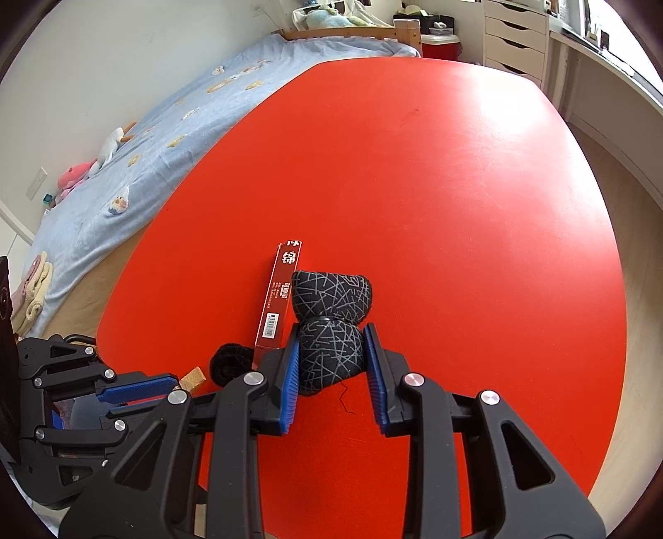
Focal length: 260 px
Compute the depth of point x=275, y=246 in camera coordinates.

Roughly 20.4 cm

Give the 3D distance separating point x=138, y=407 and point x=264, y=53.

Roughly 161.4 cm

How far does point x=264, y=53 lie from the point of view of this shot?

Roughly 102.3 cm

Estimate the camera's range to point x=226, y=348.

Roughly 14.7 cm

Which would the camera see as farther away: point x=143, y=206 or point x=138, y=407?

Point x=143, y=206

